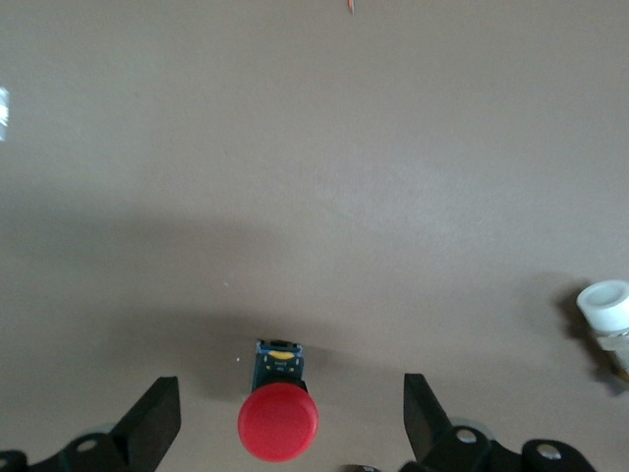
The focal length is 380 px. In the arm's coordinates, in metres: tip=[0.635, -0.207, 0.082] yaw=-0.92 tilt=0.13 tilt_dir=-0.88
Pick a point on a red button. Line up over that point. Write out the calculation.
Red button: pixel (278, 421)
Spot straight below the gripper: (284, 323)
Offset right in the image ~ -0.008 m
Offset up in the image ~ -0.023 m
Image right, in the arm's axes = (cos(yaw), sin(yaw)) = (cos(-0.92), sin(-0.92)) = (0.606, -0.796)
Image up, in the arm's axes = (-sin(yaw), cos(yaw)) = (0.796, 0.606)
Move = offset right * image right + offset up * image up = -0.008 * (0.606, -0.796) + (-0.023) * (0.796, 0.606) = (-0.023, -0.008) m
Goal = tip + move = (0.635, -0.207) + (-0.023, -0.008) = (0.612, -0.215) m
Length of the move = sqrt((-0.023)**2 + (-0.008)**2) = 0.024 m
Already lined up (within 0.02 m)? 0.024 >= 0.02, so no
